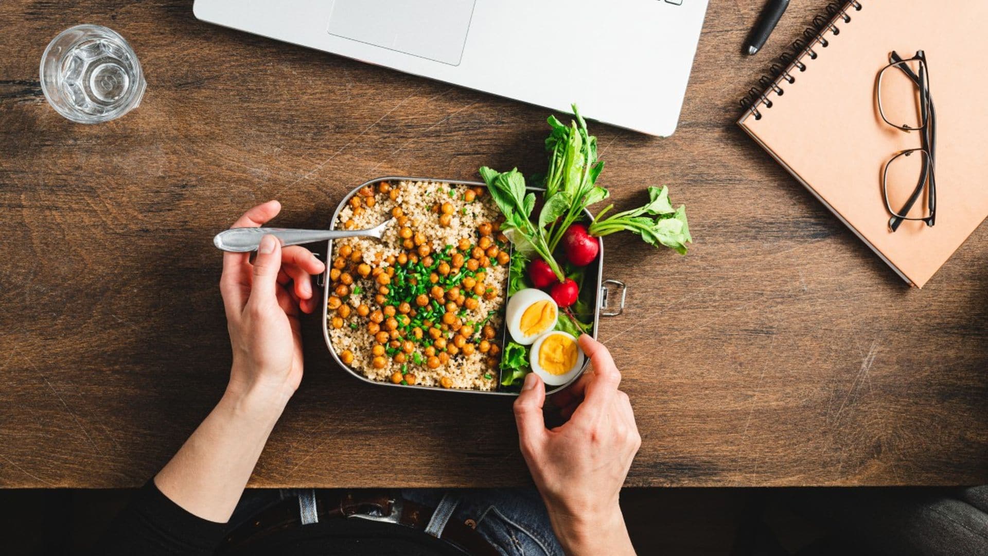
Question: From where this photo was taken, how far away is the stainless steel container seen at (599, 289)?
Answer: 50.5 cm

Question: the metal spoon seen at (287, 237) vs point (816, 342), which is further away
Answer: Point (816, 342)

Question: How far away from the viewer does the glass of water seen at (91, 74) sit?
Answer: 53.5 cm

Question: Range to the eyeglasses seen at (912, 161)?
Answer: 54.5 cm

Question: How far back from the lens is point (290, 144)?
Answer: 53.6 cm

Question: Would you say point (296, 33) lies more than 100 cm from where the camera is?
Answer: No

